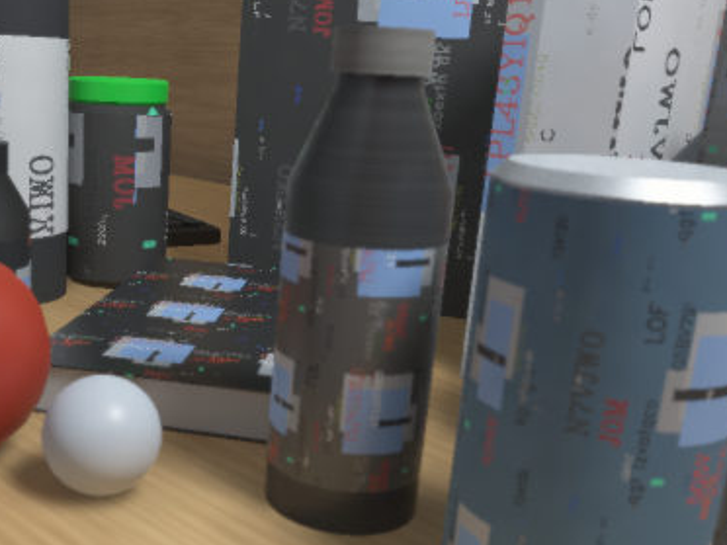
The Euclidean distance from the spot at (591, 131) to the bottle at pixel (360, 292) measures 6.8 in.
Measured from the camera, the closer of the spot at (18, 456) and the jar at pixel (116, 178) is the spot at (18, 456).
The direct distance between the can at pixel (602, 399) and the jar at pixel (116, 178) works out to 15.0 in.
In camera coordinates, the bottle at pixel (360, 292) has a depth of 10.6 in.
In camera coordinates, the can at pixel (602, 399) has a depth of 8.7 in.
The camera's distance to the spot at (591, 131) comes out to 15.8 in.
Seen from the camera, the spot at (399, 112) lies at a depth of 10.6 in.
